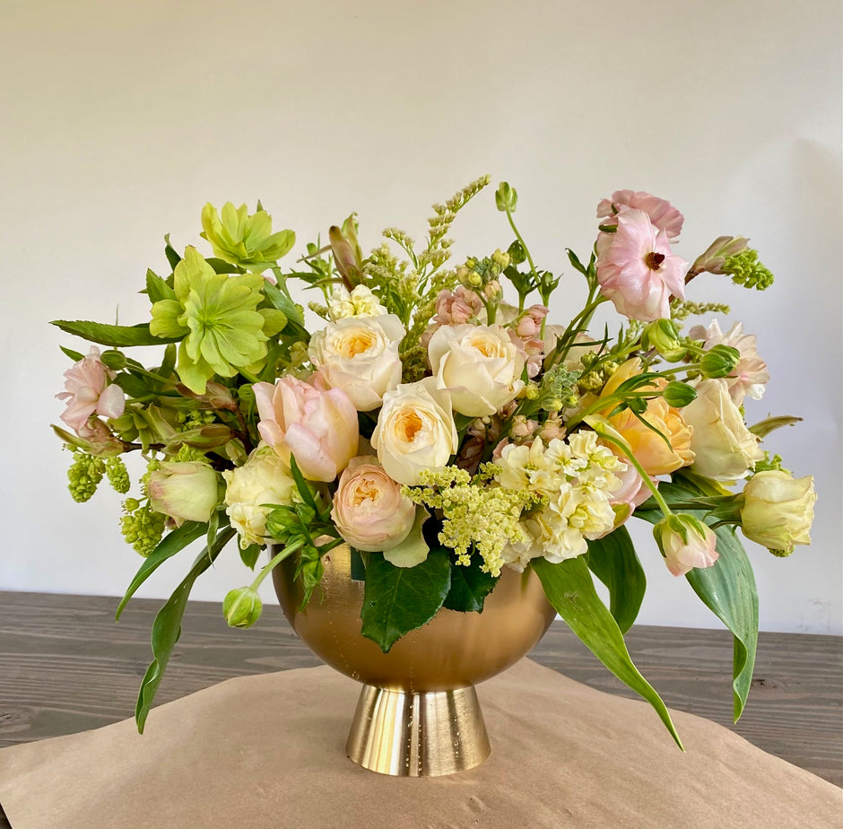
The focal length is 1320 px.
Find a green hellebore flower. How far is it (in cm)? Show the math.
Location: (212, 320)
Edge pixels: (194, 248), (224, 376)
Apparent size = √((224 − 194)² + (376 − 248)²) = 131 px
Actual size ≈ 7.2 cm
Distance = focal length × actual size ÷ apparent size = 1320 × 7.2 ÷ 131 = 72.5 cm
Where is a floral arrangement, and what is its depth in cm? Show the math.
Location: (440, 424)
Edge pixels: (64, 397), (812, 484)
Apparent size = √((812 − 64)² + (484 − 397)²) = 753 px
Actual size ≈ 41.9 cm
Distance = focal length × actual size ÷ apparent size = 1320 × 41.9 ÷ 753 = 73.5 cm
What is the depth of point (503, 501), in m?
0.68
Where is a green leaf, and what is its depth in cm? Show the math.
Location: (721, 582)
Edge pixels: (687, 476), (743, 711)
Apparent size = √((743 − 687)² + (711 − 476)²) = 242 px
Actual size ≈ 14.1 cm
Distance = focal length × actual size ÷ apparent size = 1320 × 14.1 ÷ 242 = 76.9 cm
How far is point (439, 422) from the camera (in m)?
0.69
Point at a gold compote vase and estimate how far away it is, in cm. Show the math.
Location: (415, 666)
Edge pixels: (289, 620), (509, 666)
Apparent size = √((509 − 289)² + (666 − 620)²) = 225 px
Actual size ≈ 13.7 cm
Distance = focal length × actual size ÷ apparent size = 1320 × 13.7 ÷ 225 = 80.4 cm
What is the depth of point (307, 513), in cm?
71.1
